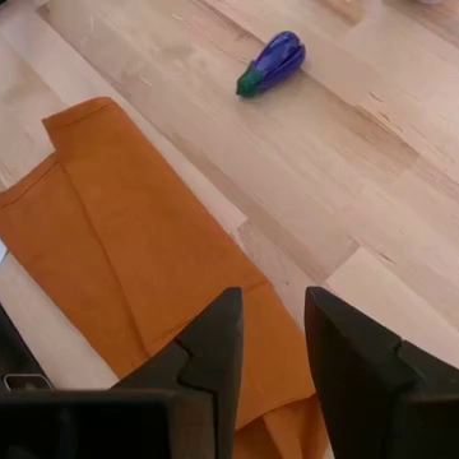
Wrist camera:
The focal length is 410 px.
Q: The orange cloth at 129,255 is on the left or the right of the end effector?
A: left
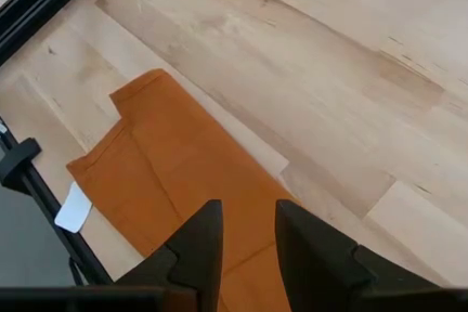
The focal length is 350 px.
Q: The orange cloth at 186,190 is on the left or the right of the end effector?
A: left
